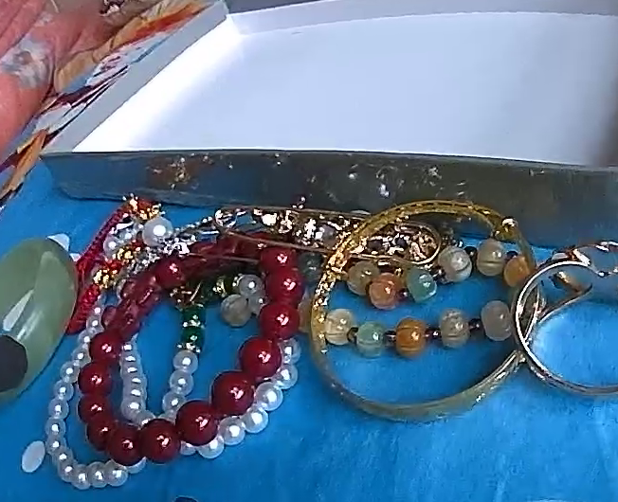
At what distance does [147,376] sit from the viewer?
7.36 inches

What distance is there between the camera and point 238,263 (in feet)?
0.621

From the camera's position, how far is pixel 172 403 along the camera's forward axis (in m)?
0.167

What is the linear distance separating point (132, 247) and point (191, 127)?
99 mm

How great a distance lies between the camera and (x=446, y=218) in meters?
0.167

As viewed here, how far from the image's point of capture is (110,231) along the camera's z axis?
0.247 m

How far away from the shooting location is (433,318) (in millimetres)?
156

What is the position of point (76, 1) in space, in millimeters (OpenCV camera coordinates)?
(-777, -796, 1642)

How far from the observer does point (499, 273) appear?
15.5 cm

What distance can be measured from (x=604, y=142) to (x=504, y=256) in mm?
64

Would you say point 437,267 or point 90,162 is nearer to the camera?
point 437,267

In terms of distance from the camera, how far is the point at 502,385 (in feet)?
0.440

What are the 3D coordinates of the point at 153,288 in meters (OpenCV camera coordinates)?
(-0.054, 0.011, 0.198)

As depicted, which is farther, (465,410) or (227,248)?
(227,248)

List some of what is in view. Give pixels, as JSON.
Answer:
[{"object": "silver ring-shaped bangle", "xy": [600, 321]}, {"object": "gold bangle", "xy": [420, 321]}]

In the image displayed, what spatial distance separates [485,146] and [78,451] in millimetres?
175

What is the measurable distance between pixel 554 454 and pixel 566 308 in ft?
0.135

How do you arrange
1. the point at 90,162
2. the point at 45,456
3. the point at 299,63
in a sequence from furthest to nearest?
the point at 299,63 > the point at 90,162 > the point at 45,456
